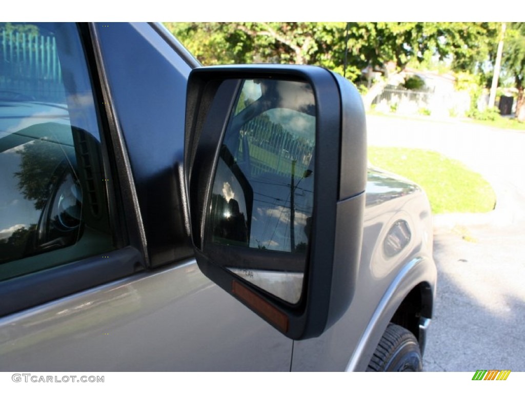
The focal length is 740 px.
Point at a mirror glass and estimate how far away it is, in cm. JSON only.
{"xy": [266, 186], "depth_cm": 85.3}
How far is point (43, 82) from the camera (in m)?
0.876
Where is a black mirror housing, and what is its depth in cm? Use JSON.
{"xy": [327, 193], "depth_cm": 79.8}
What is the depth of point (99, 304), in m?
0.850
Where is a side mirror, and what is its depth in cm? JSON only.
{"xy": [277, 189], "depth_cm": 84.6}
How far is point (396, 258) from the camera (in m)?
1.052
